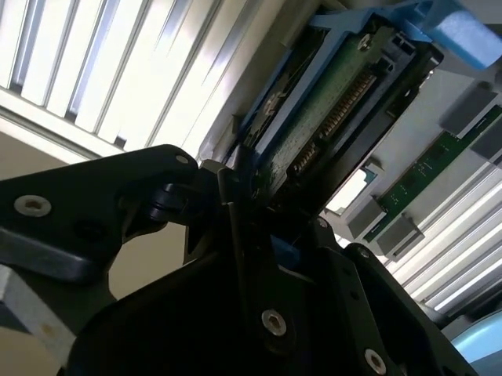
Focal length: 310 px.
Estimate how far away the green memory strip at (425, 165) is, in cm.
24.8
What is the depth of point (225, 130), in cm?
23.5
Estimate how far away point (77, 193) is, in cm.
7.7
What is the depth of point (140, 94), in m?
0.232
